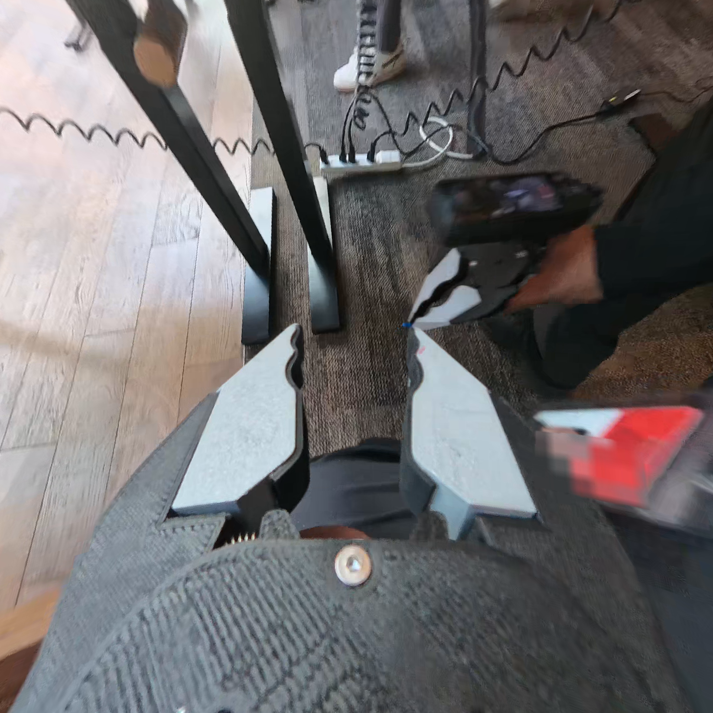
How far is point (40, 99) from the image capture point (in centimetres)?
141.5

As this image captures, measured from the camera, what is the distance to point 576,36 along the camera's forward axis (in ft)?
3.70

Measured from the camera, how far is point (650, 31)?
1.08 m

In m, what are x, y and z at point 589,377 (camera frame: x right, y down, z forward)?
(0.532, 0.048, 0.684)

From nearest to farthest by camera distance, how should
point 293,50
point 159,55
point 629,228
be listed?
1. point 159,55
2. point 629,228
3. point 293,50

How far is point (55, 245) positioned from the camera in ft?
3.42

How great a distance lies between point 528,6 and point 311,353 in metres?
1.68

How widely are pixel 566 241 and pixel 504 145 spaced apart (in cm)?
98.2

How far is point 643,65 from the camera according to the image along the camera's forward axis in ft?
3.36

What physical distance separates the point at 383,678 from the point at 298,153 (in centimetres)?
73.3

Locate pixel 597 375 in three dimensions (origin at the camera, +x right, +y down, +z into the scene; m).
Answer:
(0.549, 0.044, 0.683)

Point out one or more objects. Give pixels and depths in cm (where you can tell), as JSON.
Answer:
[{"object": "white power strip", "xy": [360, 162], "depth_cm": 96.1}, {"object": "wood floor", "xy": [96, 270], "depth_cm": 97.4}, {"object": "grey carpet", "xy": [358, 270], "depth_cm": 86.1}, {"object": "blue peg", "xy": [405, 325]}]

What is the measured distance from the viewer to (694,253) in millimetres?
220

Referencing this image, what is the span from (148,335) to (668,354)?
1.32m

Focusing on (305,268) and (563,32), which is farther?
(563,32)

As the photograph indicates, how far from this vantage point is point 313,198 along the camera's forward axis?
0.70 metres

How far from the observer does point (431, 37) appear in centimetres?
124.0

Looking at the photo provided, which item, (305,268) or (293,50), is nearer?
(305,268)
